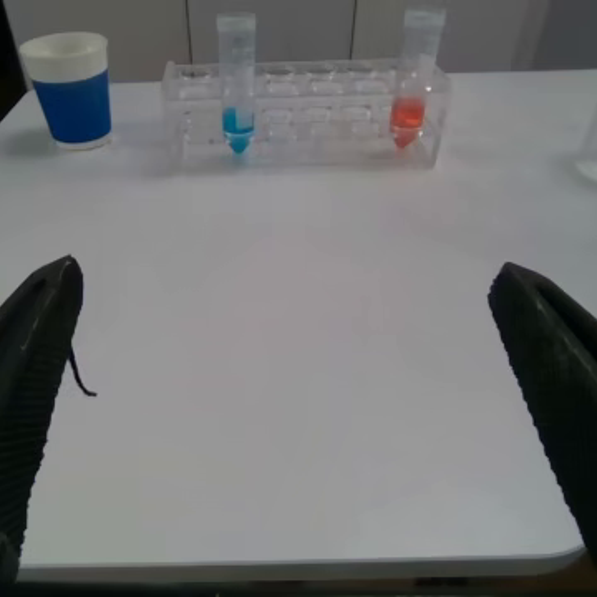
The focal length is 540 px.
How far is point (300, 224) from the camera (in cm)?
41.0
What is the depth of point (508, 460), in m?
0.252
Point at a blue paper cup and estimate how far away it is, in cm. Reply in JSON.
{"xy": [63, 57], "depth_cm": 45.5}
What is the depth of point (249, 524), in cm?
23.2
